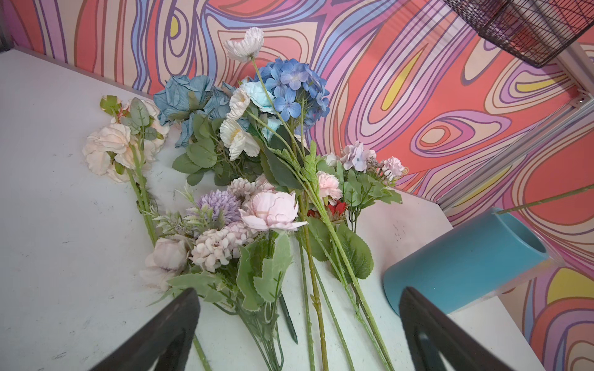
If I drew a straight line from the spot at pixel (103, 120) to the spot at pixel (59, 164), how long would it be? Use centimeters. 10.4 cm
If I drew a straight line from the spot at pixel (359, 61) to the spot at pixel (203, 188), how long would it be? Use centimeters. 40.6 cm
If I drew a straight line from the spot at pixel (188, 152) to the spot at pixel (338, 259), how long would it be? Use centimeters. 27.4 cm
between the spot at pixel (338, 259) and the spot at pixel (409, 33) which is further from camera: the spot at pixel (409, 33)
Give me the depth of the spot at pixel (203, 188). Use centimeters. 34.8 cm
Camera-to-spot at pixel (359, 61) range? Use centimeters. 45.6 cm
